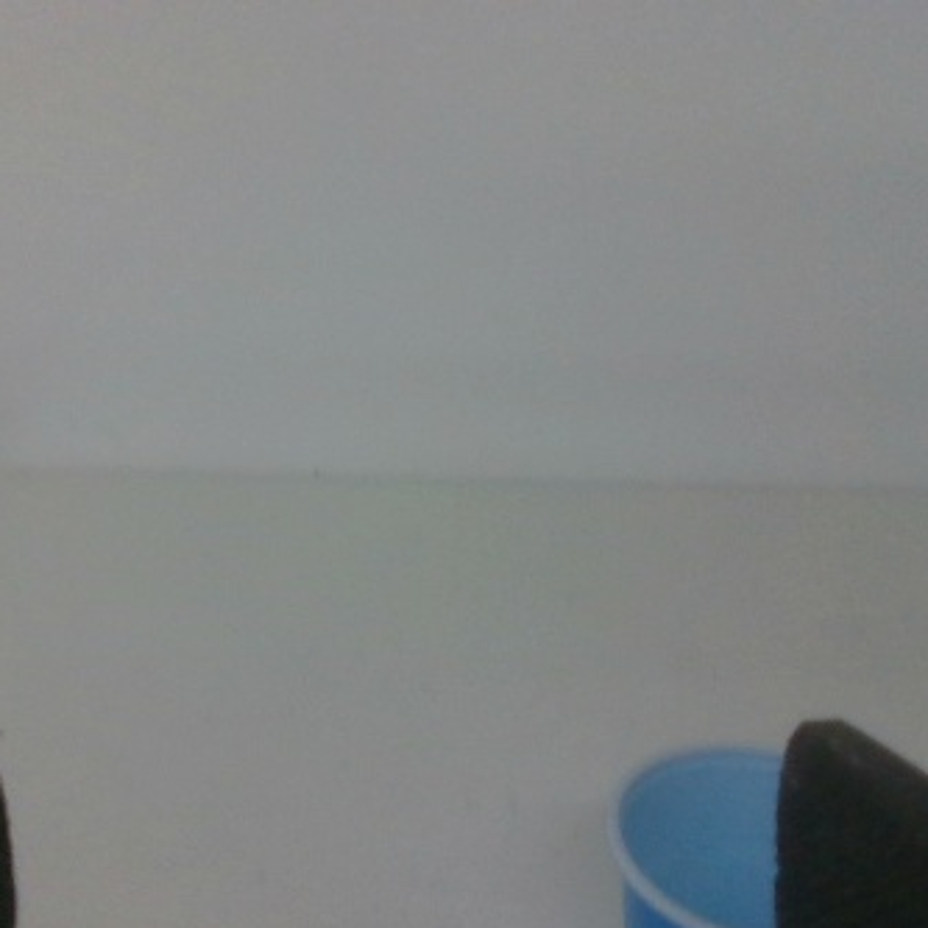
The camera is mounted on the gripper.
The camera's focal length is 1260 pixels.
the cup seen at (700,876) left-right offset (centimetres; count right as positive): +8.2
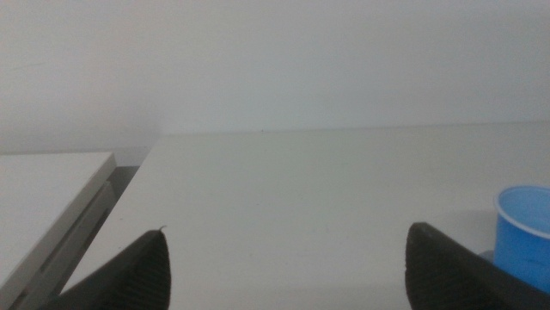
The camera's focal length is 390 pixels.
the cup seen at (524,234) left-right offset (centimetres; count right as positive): +17.3
